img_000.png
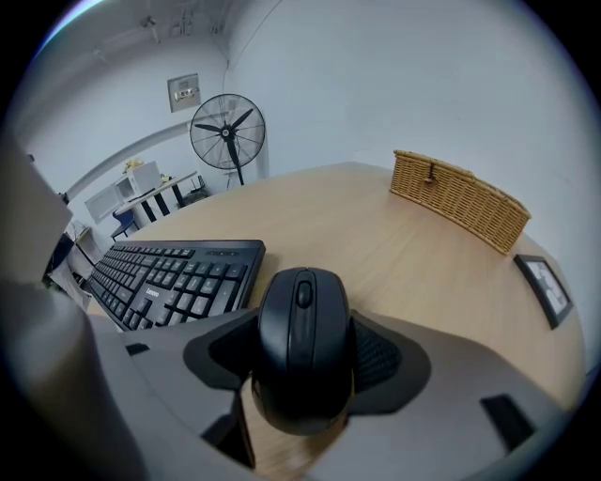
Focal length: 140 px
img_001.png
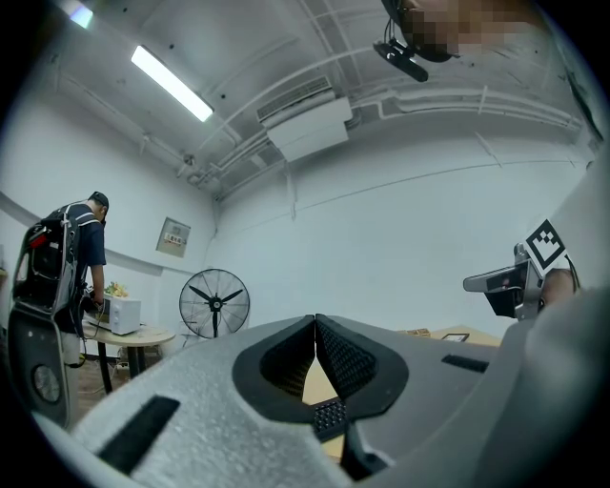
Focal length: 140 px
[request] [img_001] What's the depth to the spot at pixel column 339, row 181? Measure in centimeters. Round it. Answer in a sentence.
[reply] Looking through the camera, the spot at pixel column 339, row 181 is about 155 cm away.
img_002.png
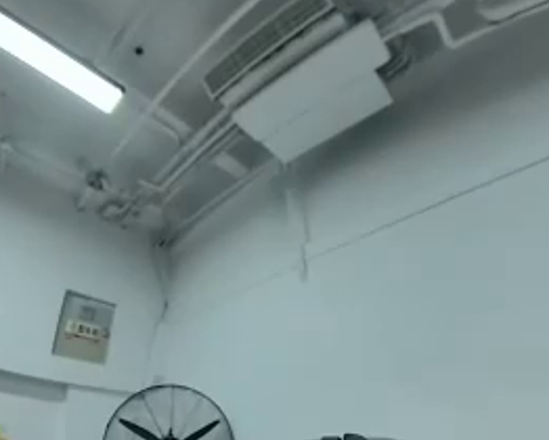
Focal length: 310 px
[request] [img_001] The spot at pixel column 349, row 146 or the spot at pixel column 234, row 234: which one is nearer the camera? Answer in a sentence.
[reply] Between the spot at pixel column 234, row 234 and the spot at pixel column 349, row 146, the nearer to the camera turns out to be the spot at pixel column 349, row 146.
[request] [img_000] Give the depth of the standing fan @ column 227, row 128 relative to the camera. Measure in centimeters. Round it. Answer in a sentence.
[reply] Along the camera's viewing axis, the standing fan @ column 227, row 128 is 104 cm out.
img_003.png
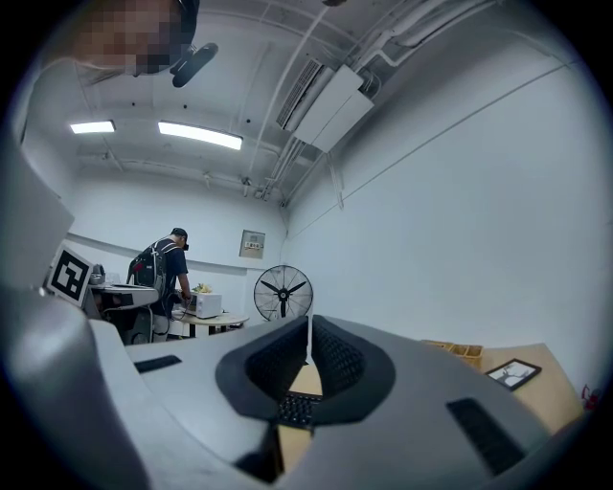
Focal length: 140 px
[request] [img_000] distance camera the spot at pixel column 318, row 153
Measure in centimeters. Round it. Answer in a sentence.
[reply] The depth at the spot at pixel column 318, row 153 is 81 cm.
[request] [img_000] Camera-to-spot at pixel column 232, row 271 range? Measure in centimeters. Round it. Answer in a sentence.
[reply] The camera sees the spot at pixel column 232, row 271 at a depth of 12 cm.
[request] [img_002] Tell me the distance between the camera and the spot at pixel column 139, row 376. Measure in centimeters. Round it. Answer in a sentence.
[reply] The camera sees the spot at pixel column 139, row 376 at a depth of 245 cm.
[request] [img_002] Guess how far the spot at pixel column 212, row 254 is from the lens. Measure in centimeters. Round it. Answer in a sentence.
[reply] The distance between the lens and the spot at pixel column 212, row 254 is 270 cm.
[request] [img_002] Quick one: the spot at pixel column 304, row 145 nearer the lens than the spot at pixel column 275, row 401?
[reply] no
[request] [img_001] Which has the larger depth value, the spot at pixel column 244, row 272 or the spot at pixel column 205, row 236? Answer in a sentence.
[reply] Measured from the camera, the farther of the spot at pixel column 244, row 272 and the spot at pixel column 205, row 236 is the spot at pixel column 205, row 236.
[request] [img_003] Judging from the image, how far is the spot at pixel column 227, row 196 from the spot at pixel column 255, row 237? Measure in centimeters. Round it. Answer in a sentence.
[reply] The spot at pixel column 227, row 196 and the spot at pixel column 255, row 237 sit about 105 cm from each other.
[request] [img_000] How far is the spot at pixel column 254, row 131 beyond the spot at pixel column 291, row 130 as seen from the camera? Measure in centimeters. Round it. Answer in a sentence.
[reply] Subtracting the depth of the spot at pixel column 291, row 130 from that of the spot at pixel column 254, row 131 gives 26 cm.
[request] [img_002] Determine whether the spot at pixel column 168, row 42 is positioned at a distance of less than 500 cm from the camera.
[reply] yes
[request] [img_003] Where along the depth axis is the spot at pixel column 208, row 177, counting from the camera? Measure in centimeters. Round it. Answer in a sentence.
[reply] The depth of the spot at pixel column 208, row 177 is 207 cm.
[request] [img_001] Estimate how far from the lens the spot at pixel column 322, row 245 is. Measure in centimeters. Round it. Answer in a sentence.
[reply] In camera coordinates, the spot at pixel column 322, row 245 has a depth of 139 cm.
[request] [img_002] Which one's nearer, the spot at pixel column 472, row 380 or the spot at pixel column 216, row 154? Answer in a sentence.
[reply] When the spot at pixel column 472, row 380 and the spot at pixel column 216, row 154 are compared by distance to the camera, the closer is the spot at pixel column 472, row 380.
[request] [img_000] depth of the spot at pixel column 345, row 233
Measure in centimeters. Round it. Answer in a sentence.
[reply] From where the picture was taken, the spot at pixel column 345, row 233 is about 19 cm away.
